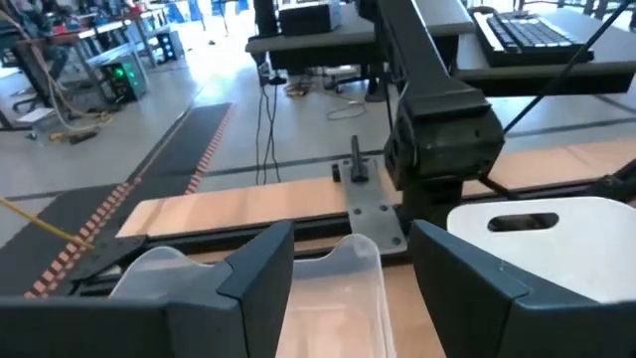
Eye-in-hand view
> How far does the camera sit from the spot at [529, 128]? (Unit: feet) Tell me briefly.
6.0 ft from the camera.
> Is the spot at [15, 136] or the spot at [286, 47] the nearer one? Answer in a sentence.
The spot at [286, 47] is nearer the lens.
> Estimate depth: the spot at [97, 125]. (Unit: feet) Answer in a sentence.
That's 8.5 ft.
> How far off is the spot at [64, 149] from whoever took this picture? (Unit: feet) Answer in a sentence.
It's about 7.7 ft away.
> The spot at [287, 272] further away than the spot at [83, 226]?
Nope
